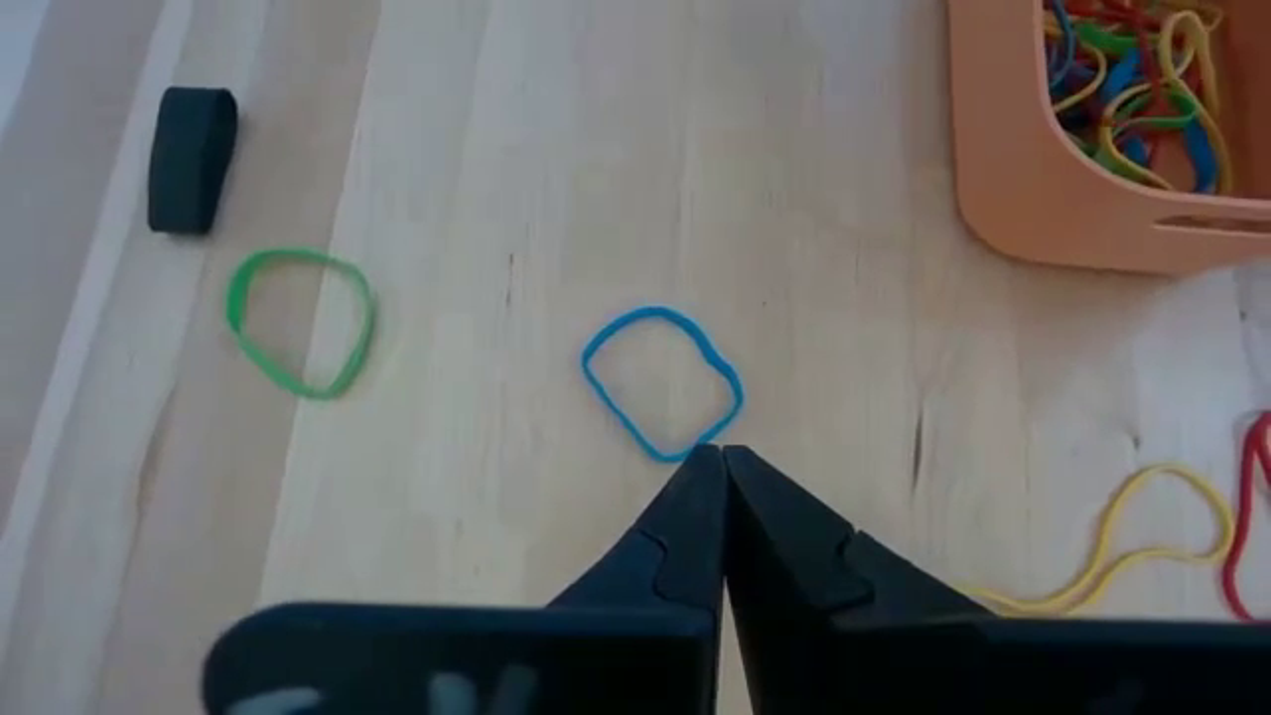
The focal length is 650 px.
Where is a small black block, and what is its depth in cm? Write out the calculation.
Pixel: (195, 128)
Opposite edges: (178, 233), (203, 88)
Span in the image = sqrt((203 - 178)**2 + (233 - 88)**2) = 147 px
True span ~ 5.8 cm
Distance from the camera = focal length * true span / span in the image = 650 * 5.8 / 147 = 25.6 cm
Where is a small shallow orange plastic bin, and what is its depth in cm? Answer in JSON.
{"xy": [1057, 211], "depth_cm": 21.5}
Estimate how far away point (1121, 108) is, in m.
0.259
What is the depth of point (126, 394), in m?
0.237
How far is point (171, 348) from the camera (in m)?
0.242
